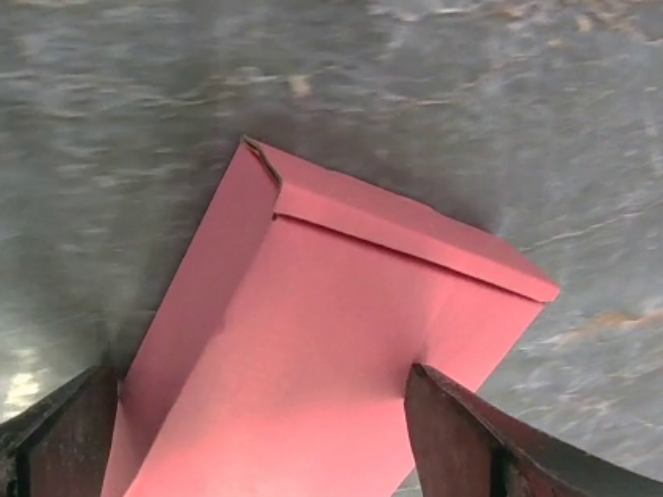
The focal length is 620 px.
### Do we move right or left to line up with the paper box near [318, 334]?
a. right b. left
a

